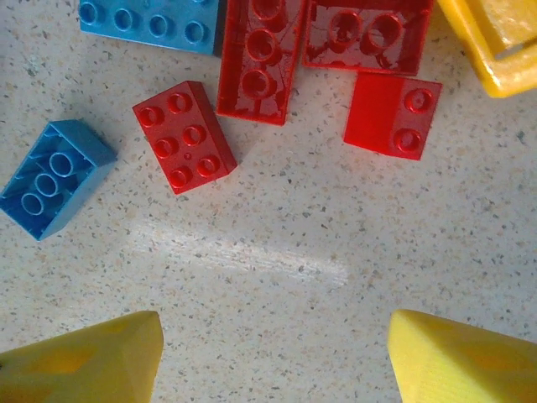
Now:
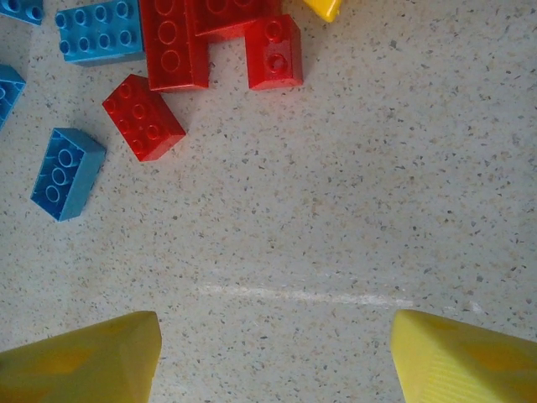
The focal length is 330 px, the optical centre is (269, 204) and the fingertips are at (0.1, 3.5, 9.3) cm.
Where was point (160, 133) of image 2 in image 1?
[215, 170]
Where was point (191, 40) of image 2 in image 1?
[292, 68]
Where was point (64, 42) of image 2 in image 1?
[87, 4]
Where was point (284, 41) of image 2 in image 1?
[424, 115]
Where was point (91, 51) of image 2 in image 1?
[130, 31]
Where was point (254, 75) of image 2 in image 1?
[363, 135]
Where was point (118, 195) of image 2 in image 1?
[124, 213]
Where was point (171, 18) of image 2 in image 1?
[270, 27]
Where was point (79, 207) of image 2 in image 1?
[65, 221]
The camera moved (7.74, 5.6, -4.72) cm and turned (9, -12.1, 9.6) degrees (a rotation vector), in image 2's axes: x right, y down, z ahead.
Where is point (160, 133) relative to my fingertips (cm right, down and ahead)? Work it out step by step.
In image 1: (215, 170)
Lens distortion: small
Without the rotation = (215, 170) rotated by (-9, 12.1, -9.6) degrees = (285, 226)
Parallax in x = 285 - 160 = 125 px
Pixels from centre = 285 - 269 = 16 px
Depth = (focal length * move right - pixels from centre * move ahead) / parallax = (330 * 7.74 - 16 * (-4.72)) / 125 = (2554.2 - (-75.52)) / 125 = 2629.72 / 125 = 21.0 cm
Right of the camera = (x - centre x) * depth / focal length = (160 - 269) * 21.0 / 330 = -6.9 cm
Down from the camera = (y - centre y) * depth / focal length = (133 - 204) * 21.0 / 330 = -4.5 cm
From the fingertips = (right, down, depth) - fingertips = (-6.9, -4.5, 21.0) - (0.1, 3.5, 9.3) = (-7.0, -8.0, 11.7) cm
Would closing now pinch that exact spot? no
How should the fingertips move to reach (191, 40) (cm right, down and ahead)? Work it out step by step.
In image 1: (292, 68)
Lens distortion: small
Without the rotation = (292, 68) rotated by (-9, 12.1, -9.6) degrees = (342, 115)
Parallax in x = 342 - 191 = 151 px
Pixels from centre = 342 - 269 = 73 px
Depth = (focal length * move right - pixels from centre * move ahead) / parallax = (330 * 7.74 - 73 * (-4.72)) / 151 = (2554.2 - (-344.56)) / 151 = 2898.76 / 151 = 19.2 cm
Right of the camera ~ -4.6 cm
Down from the camera ~ -9.7 cm
From the fingertips = (right, down, depth) - fingertips = (-4.6, -9.7, 19.2) - (0.1, 3.5, 9.3) = (-4.7, -13.2, 9.9) cm
Would closing now pinch that exact spot? no
